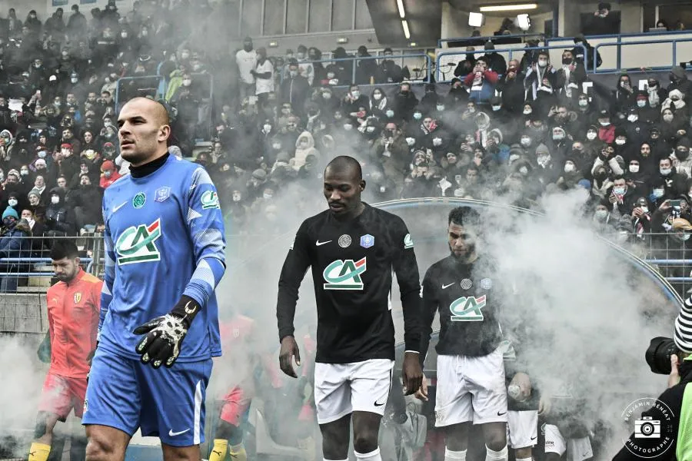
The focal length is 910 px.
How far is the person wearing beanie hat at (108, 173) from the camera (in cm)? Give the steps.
Edge pixels: (106, 159), (106, 188)
True span ≈ 37.3 cm
Span in the image = 188 − 159 = 29 px
Distance = focal length × true span ÷ span in the image = 910 × 37.3 ÷ 29 = 1170.4 cm
